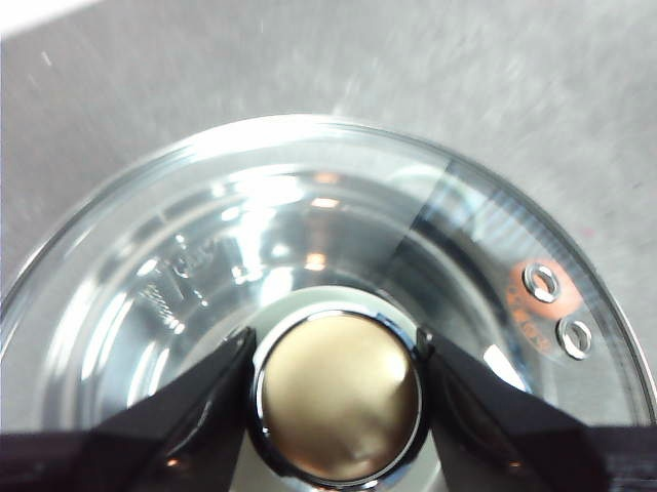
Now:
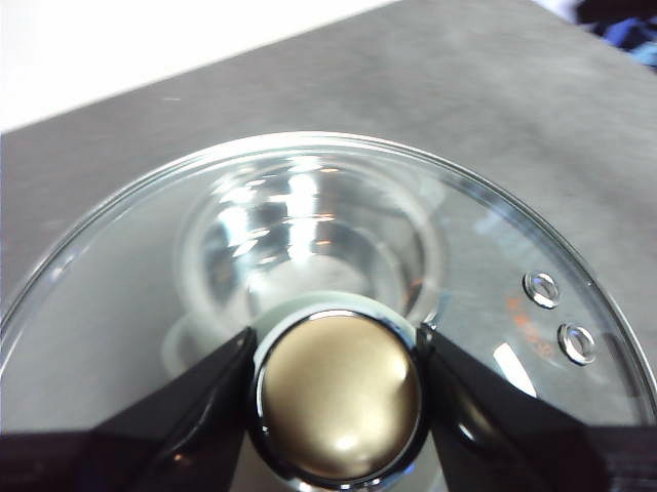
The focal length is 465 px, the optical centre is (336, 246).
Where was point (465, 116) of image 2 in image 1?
[483, 71]
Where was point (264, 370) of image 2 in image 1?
moved
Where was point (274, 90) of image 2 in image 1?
[207, 40]
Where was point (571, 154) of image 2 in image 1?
[628, 124]
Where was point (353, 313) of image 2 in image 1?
moved
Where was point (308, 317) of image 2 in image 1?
moved
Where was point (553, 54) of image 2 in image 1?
out of view
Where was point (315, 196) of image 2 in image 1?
out of view
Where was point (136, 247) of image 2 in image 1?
out of view
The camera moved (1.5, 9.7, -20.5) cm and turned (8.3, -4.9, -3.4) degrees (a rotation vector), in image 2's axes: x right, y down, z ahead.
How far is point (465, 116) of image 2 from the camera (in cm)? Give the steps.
Match in image 1: (483, 71)
Lens distortion: small
Corrected for the turn = (483, 71) rotated by (-8.3, 4.9, 3.4) degrees = (529, 150)
Disparity in x = 529 - 465 = 64 px
Pixels from centre = 529 - 336 = 193 px
Depth = (focal length * move right - pixels from centre * move ahead) / disparity = (465 * 1.5 - 193 * (-20.5)) / 64 = (697.5 - (-3956.5)) / 64 = 4654 / 64 = 72.7 cm
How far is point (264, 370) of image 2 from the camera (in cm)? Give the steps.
Match in image 1: it moved, so can't triangulate
Depth: about 10.7 cm
